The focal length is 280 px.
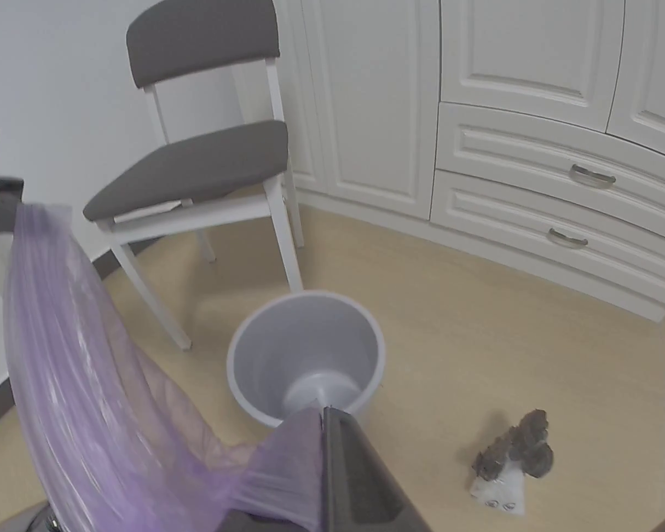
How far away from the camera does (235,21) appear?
514 millimetres

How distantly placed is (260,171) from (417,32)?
1.774 feet

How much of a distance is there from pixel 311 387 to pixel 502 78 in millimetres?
809

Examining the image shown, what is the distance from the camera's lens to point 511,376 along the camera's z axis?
1.793 ft

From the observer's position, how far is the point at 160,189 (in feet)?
1.309

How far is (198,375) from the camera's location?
0.626 metres

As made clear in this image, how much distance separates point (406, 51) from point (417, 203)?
0.437 m

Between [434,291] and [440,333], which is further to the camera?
[434,291]

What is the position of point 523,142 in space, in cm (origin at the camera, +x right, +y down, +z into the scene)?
(45.2, -28.8, 56.7)

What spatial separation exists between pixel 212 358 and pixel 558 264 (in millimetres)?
976

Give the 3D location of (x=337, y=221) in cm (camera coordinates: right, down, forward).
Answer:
(2.2, -16.7, 107.4)

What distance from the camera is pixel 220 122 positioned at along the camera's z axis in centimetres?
119.0

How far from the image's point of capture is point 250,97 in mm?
967

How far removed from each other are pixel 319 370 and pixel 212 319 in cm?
36.4

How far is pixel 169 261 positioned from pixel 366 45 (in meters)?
0.984

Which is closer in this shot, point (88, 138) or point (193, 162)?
point (193, 162)

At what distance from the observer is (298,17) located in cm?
67.0

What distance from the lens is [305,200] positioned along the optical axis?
116.8 cm

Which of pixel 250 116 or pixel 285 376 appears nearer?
pixel 285 376

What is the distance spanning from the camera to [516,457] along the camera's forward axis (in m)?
0.334

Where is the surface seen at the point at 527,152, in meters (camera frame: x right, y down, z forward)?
(0.466, -0.268, 0.573)

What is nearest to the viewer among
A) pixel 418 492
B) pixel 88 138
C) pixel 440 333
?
pixel 418 492

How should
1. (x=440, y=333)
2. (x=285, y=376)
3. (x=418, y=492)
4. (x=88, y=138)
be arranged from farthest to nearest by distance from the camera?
1. (x=88, y=138)
2. (x=440, y=333)
3. (x=285, y=376)
4. (x=418, y=492)
